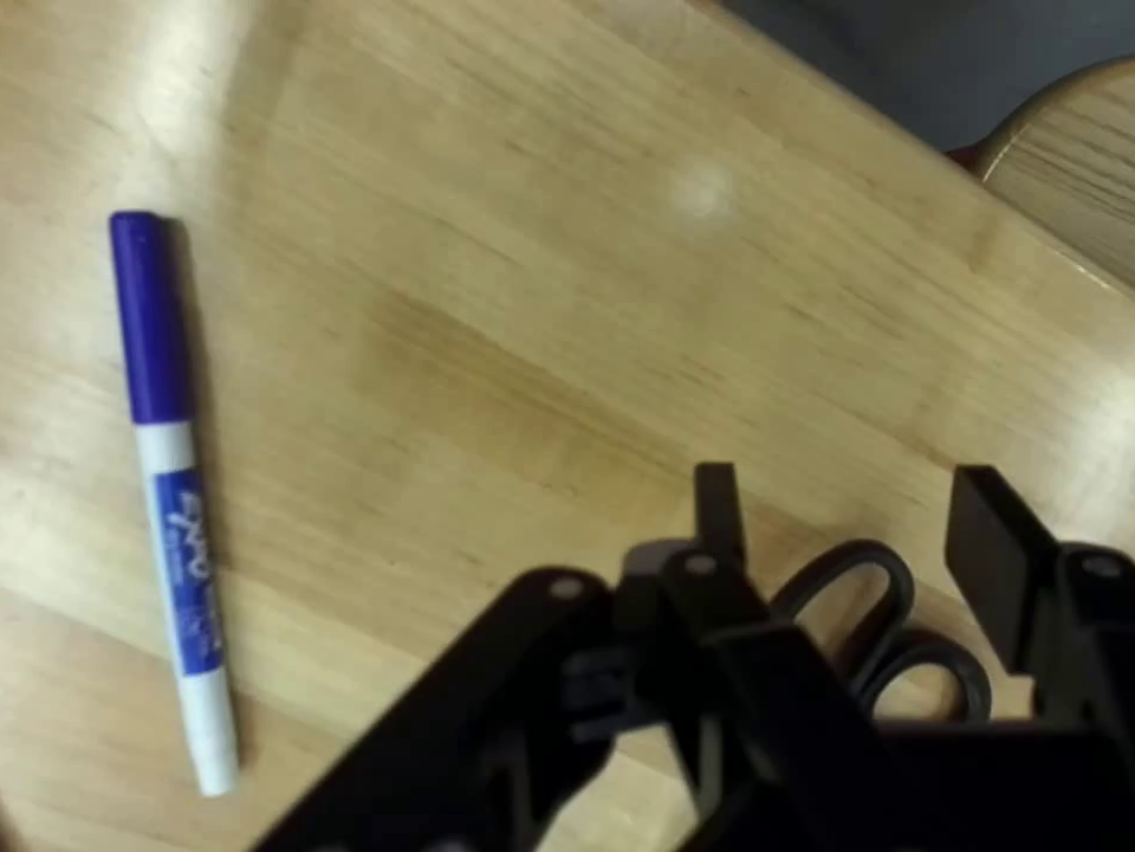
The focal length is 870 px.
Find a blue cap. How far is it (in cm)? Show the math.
Location: (140, 232)
Edges: (139, 212), (163, 421)
Apparent span = √((163 - 139)² + (421 - 212)²) = 210 px
True span ≈ 4.6 cm
Distance from the camera = focal length × true span / apparent span = 870 × 4.6 / 210 = 19.1 cm
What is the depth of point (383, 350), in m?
0.208
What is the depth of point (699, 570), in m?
0.122
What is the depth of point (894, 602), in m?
0.221
